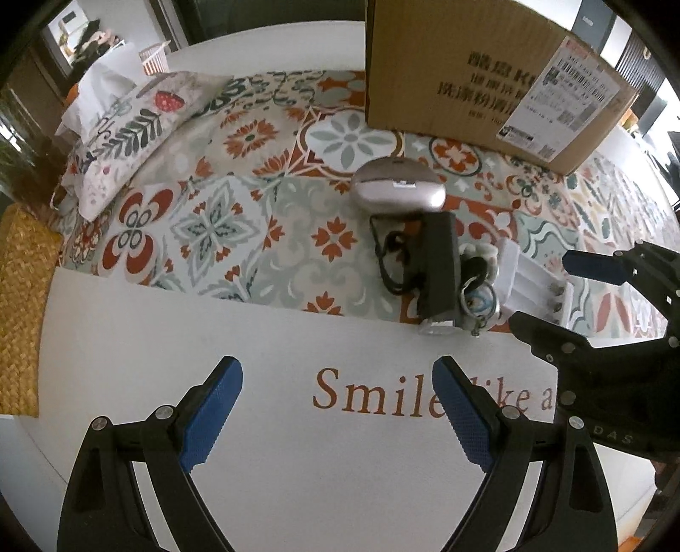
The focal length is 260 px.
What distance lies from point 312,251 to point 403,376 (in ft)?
0.32

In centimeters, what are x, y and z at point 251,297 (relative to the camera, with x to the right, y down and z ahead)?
(-5.5, 0.6, 16.1)

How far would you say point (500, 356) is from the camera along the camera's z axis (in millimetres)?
144

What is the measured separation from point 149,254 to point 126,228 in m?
0.06

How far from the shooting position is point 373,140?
196 millimetres

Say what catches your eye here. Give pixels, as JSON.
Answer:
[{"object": "floral pouch", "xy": [127, 127]}, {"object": "woven yellow mat", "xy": [21, 297]}]

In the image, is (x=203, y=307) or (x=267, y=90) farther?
(x=267, y=90)

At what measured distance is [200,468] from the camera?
13.0 centimetres

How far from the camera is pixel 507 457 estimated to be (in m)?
0.05

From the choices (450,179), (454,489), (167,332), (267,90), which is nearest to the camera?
(454,489)

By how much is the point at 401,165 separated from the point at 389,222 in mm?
40

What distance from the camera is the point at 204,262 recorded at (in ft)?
0.56

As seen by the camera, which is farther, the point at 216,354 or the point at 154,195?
the point at 154,195

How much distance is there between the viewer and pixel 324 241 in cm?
17.0

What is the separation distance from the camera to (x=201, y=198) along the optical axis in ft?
0.61

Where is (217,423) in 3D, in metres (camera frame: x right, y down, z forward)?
(-0.045, 0.051, 0.082)

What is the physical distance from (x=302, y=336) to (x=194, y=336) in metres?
0.07

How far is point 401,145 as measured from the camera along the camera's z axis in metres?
0.19
